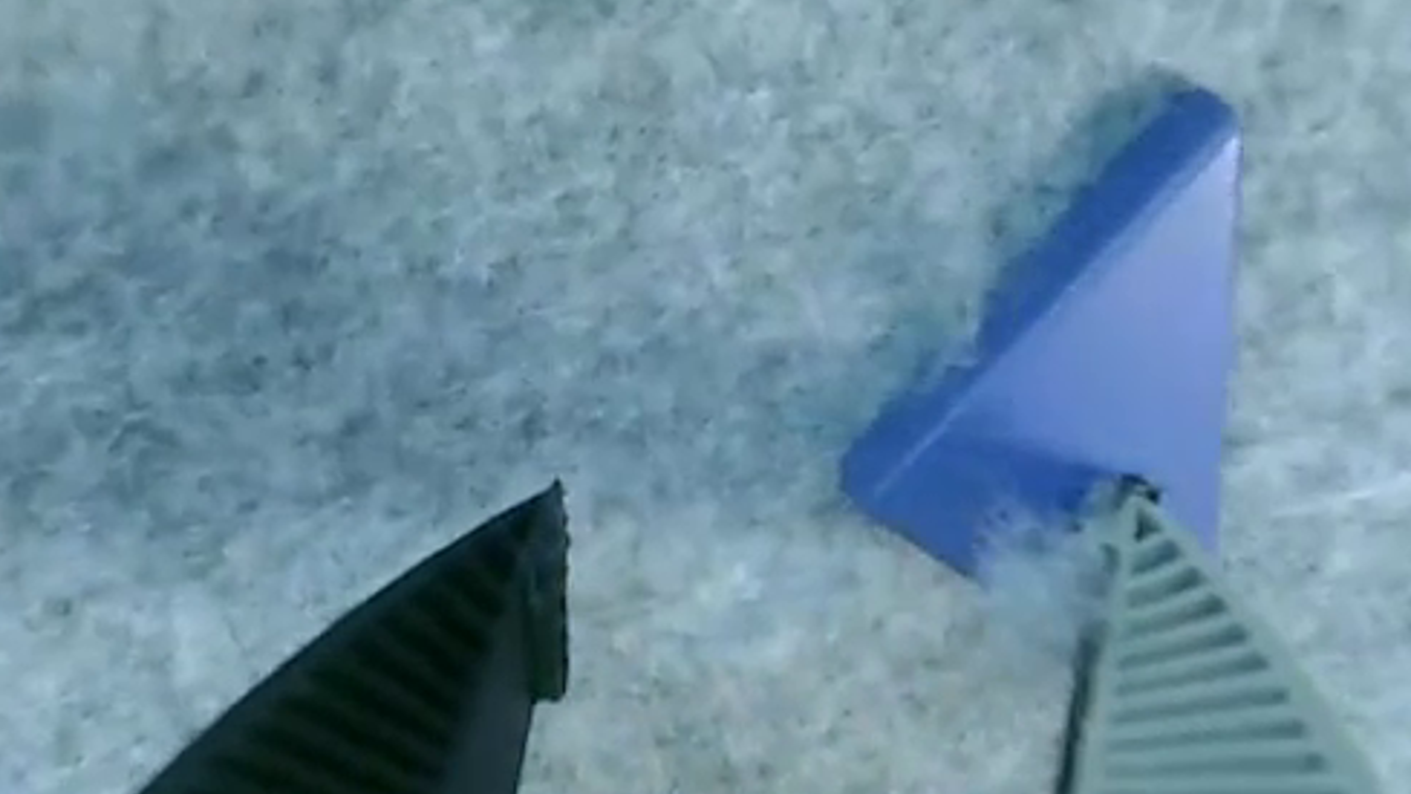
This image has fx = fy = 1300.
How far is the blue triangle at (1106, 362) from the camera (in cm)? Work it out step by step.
Real size: about 2.8 cm
Edges: (1004, 271), (1220, 463)
Apparent size = sqrt((1220 - 1004)^2 + (463 - 271)^2) = 289 px
Depth = focal length * real size / apparent size = 1300 * 2.8 / 289 = 12.6 cm
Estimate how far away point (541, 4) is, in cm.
10.6
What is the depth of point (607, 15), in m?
0.107
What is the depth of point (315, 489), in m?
0.127
